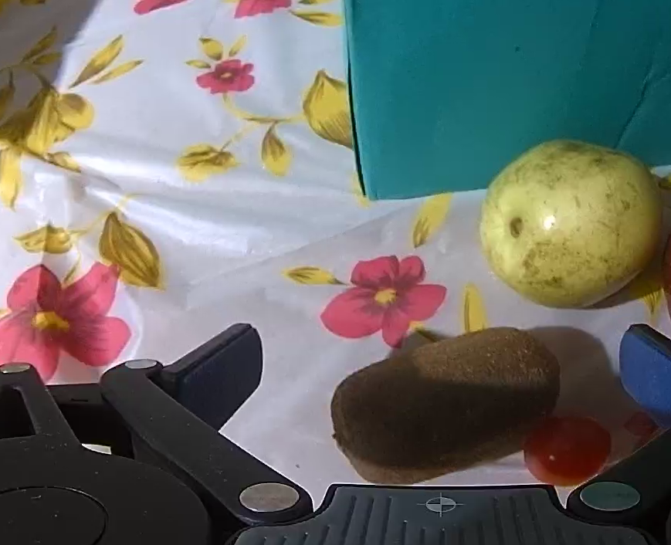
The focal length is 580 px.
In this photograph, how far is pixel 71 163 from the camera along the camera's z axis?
26.9 centimetres

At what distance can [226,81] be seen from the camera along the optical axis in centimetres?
28.8

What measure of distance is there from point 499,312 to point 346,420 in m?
0.079

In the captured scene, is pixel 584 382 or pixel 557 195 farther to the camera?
pixel 584 382

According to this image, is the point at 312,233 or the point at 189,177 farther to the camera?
the point at 189,177

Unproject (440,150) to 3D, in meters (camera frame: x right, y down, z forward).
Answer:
(0.039, -0.046, 0.211)

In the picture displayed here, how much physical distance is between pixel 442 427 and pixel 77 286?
0.537ft

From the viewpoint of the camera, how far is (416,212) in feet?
0.761

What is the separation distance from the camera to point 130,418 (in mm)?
83

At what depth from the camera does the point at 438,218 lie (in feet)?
0.753

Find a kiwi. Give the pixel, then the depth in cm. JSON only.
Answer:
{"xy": [445, 414], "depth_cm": 15.3}

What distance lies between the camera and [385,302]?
0.216 meters

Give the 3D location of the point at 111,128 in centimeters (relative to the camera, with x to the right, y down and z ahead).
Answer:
(-12.0, -7.1, 28.1)

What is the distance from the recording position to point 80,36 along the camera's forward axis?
33.0 centimetres

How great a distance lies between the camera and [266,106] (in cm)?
27.6

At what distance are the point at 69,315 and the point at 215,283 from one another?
2.60 inches

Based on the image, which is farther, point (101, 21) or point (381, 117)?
point (101, 21)

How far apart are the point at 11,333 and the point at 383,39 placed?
0.188 meters
